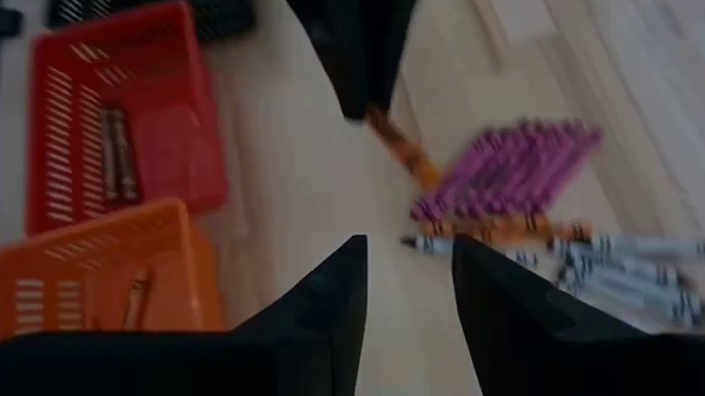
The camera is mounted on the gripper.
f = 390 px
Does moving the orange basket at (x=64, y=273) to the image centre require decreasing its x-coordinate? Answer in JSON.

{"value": "no"}

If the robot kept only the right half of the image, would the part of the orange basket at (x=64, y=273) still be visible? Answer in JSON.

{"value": "no"}

